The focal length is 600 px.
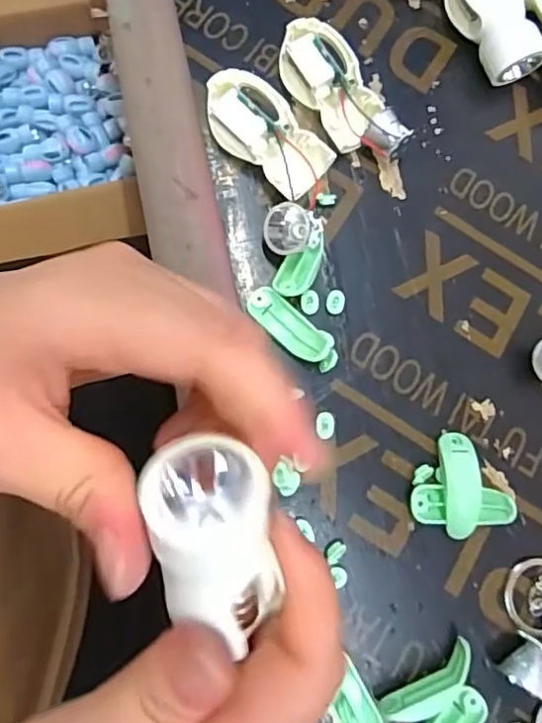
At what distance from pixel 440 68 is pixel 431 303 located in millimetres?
124

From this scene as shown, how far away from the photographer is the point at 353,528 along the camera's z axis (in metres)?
0.269

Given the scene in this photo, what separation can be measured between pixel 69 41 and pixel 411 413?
0.883 m

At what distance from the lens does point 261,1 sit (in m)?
0.284

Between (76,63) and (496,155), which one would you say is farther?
(76,63)

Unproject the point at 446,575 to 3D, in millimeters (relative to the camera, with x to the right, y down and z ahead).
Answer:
(75, 87, 271)

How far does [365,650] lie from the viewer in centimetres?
26.6

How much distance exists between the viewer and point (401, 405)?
0.901 feet

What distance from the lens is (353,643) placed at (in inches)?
10.47

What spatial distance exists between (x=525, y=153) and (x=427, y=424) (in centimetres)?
14.6

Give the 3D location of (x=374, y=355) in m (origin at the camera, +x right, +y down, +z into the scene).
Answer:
(0.047, -0.004, 0.275)

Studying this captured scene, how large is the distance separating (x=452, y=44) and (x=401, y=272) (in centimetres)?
12.8

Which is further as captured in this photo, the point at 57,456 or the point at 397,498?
the point at 397,498

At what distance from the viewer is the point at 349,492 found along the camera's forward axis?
270 millimetres

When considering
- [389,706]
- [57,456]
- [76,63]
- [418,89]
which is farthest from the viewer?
[76,63]

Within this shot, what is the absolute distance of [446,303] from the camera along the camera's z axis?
27.9 centimetres

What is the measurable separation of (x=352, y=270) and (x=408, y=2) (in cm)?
15.3

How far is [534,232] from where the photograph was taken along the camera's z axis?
0.285m

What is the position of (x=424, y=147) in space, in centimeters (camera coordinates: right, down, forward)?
(7.7, -10.8, 28.5)

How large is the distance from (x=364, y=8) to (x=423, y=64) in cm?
4.4

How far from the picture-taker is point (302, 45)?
0.259m

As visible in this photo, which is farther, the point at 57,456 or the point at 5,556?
the point at 5,556

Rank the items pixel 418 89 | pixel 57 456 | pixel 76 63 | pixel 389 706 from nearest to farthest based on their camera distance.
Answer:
pixel 57 456 → pixel 389 706 → pixel 418 89 → pixel 76 63
